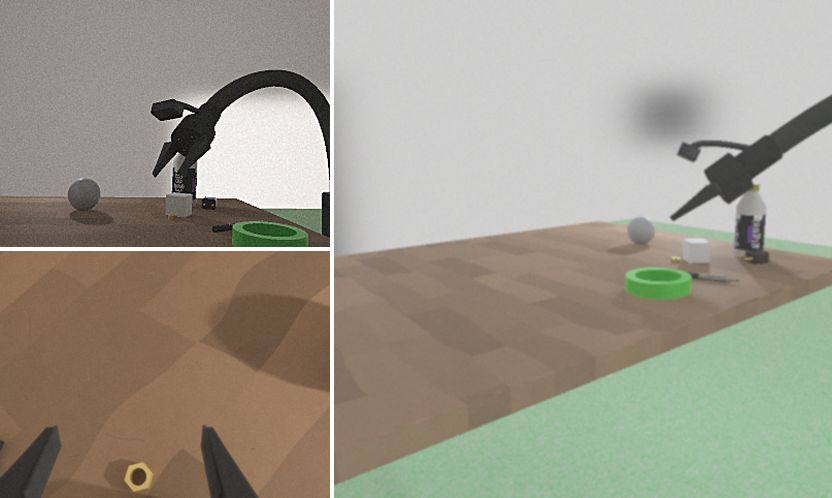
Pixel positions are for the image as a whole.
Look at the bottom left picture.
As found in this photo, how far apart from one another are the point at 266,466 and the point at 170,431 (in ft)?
0.217

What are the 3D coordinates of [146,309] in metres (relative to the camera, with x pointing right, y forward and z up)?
(-0.016, 0.247, 0.057)

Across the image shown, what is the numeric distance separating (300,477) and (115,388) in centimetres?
13.9

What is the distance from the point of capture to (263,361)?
216 mm

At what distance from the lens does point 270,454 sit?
0.189m

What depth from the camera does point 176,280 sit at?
25.6 cm

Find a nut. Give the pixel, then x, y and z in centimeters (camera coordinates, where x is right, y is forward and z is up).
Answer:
[130,474], at (-2.2, 18.7, -6.5)

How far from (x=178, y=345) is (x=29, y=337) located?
0.428ft

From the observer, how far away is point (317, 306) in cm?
23.1

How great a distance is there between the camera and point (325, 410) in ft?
0.649

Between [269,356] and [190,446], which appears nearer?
[190,446]

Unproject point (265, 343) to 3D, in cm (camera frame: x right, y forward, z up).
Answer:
(7.7, 22.2, 2.4)

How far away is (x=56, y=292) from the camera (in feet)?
0.872

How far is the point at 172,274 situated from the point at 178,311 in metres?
0.041

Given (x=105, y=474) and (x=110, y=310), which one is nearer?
(x=105, y=474)

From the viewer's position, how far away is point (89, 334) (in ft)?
0.796

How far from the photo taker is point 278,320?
22.9 cm

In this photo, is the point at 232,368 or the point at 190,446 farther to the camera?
the point at 232,368
